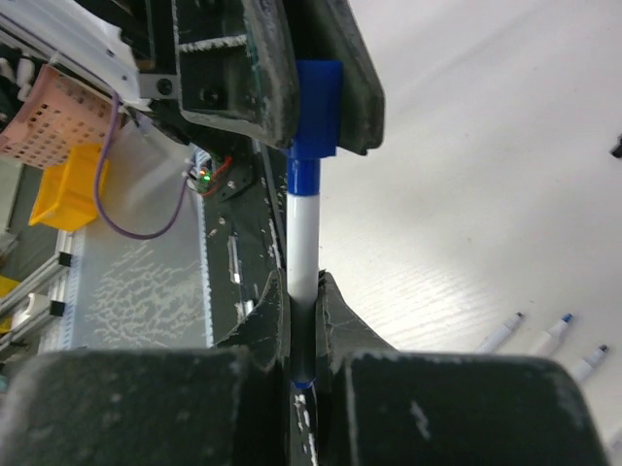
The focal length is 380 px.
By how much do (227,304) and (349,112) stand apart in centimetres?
40.9

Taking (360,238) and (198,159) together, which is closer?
(360,238)

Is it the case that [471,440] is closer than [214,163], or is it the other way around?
[471,440]

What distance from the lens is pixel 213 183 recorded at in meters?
0.56

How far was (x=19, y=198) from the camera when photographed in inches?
153.62

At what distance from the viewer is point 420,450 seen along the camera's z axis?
0.097ft

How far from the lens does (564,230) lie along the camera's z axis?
286 millimetres

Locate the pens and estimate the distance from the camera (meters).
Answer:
[301, 233], 0.103 meters

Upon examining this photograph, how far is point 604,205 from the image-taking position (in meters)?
0.28

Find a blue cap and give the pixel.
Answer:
[316, 107]

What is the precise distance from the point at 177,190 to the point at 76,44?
0.905 feet

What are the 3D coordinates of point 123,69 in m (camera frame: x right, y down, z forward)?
(-0.203, -0.179, 0.407)

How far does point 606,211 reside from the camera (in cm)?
27.5

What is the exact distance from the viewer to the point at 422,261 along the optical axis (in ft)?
1.13

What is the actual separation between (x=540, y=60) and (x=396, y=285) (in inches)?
9.62

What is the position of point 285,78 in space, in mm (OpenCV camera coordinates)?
(-5, -32, 78)

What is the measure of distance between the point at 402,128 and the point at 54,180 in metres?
0.77

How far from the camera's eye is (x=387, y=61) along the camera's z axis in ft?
1.48

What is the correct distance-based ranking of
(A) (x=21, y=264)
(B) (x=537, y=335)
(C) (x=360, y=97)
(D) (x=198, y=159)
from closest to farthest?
(C) (x=360, y=97)
(B) (x=537, y=335)
(D) (x=198, y=159)
(A) (x=21, y=264)
